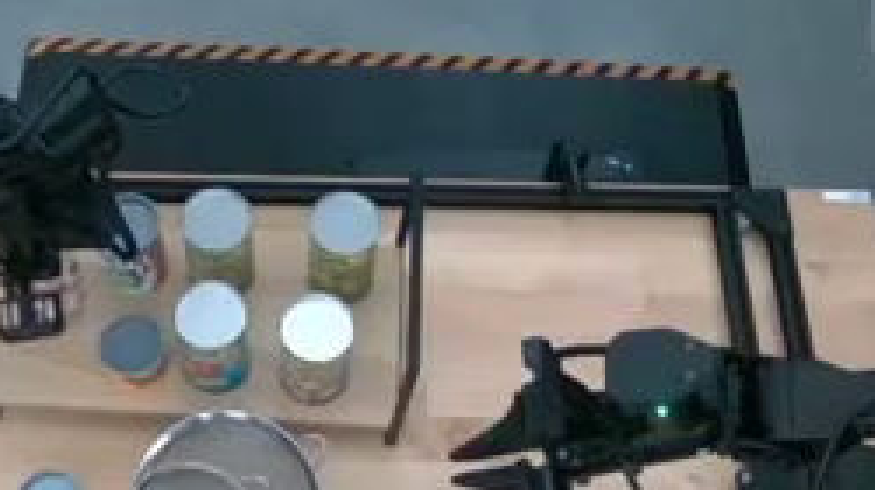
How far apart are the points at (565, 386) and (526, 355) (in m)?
0.08
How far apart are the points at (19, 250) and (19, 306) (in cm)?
4.7
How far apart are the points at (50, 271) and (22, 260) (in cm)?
2.6
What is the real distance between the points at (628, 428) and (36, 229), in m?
0.48
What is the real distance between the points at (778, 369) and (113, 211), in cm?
53.2
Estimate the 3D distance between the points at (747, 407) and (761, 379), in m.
0.02
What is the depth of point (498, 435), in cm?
90.0
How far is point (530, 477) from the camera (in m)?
0.86
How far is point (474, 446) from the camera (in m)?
0.91
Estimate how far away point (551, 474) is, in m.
0.86
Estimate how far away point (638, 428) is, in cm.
83.7
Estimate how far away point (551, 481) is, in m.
0.87
